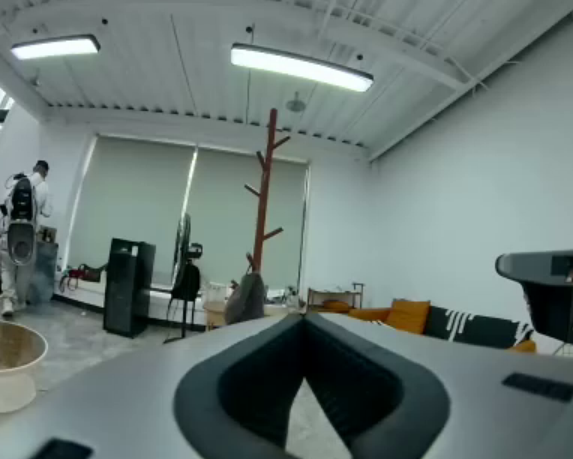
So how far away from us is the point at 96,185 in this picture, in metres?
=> Looking through the camera, the point at 96,185 is about 2.87 m away.
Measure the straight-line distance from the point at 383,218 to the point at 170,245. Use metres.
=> Measured in 3D, the distance from the point at 383,218 to the point at 170,245 is 3.05 m.
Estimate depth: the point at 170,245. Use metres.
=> The depth of the point at 170,245 is 3.02 m.
